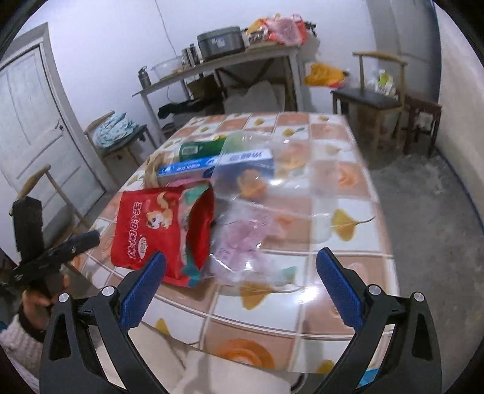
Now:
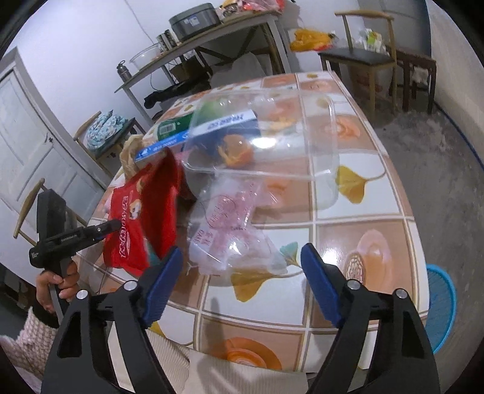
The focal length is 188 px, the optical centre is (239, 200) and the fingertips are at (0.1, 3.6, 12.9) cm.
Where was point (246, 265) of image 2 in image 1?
[255, 280]
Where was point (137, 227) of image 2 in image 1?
[158, 236]
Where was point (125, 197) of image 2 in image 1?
[138, 203]
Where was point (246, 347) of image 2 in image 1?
[247, 347]
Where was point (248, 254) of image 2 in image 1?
[257, 271]
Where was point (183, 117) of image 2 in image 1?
[205, 142]
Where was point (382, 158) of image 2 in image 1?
[373, 205]
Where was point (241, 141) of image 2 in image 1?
[257, 176]
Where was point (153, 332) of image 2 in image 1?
[155, 333]
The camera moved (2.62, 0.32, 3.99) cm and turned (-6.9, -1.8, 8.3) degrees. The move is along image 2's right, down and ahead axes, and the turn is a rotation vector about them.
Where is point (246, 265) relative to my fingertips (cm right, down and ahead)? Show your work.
In image 1: (255, 280)
Lens distortion: too large to triangulate
Depth ≈ 14.2 cm
Right of the camera ≈ 0.6 cm
Down from the camera ≈ 5.1 cm
Offset = (right, down, depth) - fingertips = (0.6, 5.1, 14.2) - (0.1, 3.6, 12.9) = (0.5, 1.5, 1.3) cm
Would closing now pinch that exact spot? maybe
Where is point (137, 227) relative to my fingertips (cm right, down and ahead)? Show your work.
In image 1: (158, 236)
Lens distortion: too large to triangulate
Depth ≈ 19.6 cm
Right of the camera ≈ -12.1 cm
Down from the camera ≈ 3.3 cm
Offset = (right, down, depth) - fingertips = (-12.1, 3.3, 19.6) - (0.1, 3.6, 12.9) = (-12.2, -0.3, 6.7) cm
Would closing now pinch that exact spot? no
